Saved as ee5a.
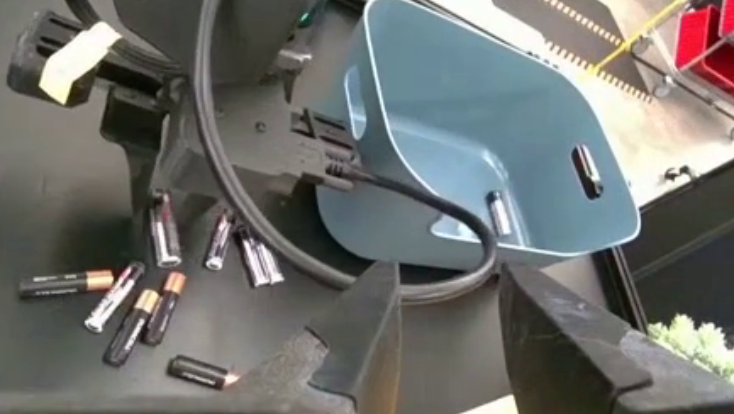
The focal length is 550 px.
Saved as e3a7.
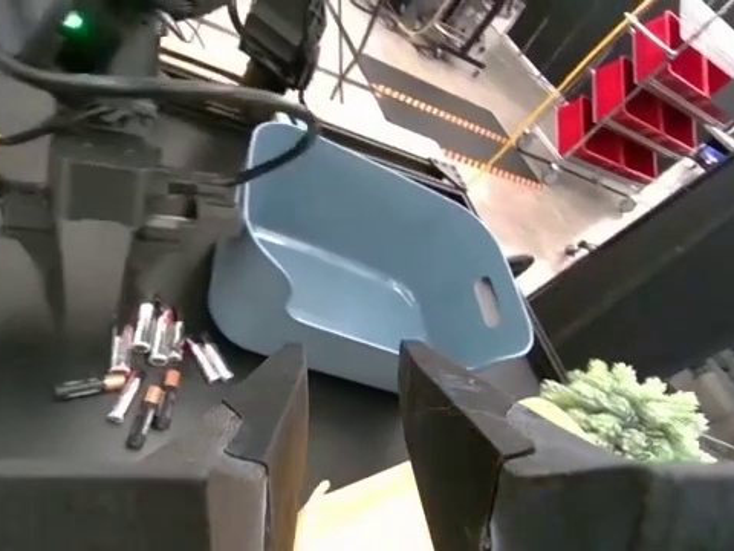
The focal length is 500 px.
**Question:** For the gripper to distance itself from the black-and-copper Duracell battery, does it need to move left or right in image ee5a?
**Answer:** Right

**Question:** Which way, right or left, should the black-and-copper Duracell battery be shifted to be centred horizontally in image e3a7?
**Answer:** Right

